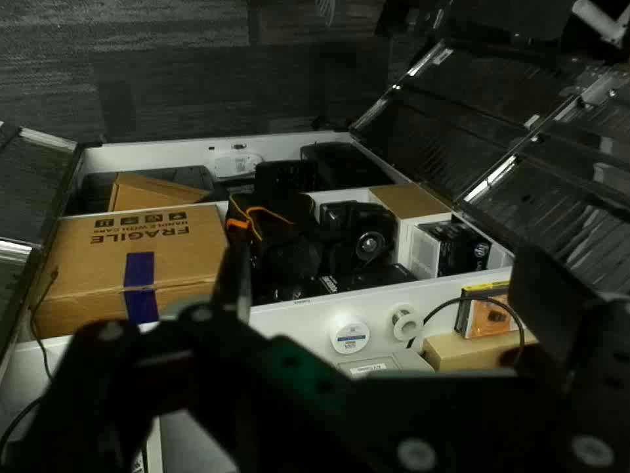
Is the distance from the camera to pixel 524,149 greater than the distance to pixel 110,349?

yep

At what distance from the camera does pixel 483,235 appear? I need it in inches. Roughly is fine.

40

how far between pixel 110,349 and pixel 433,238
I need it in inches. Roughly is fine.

38

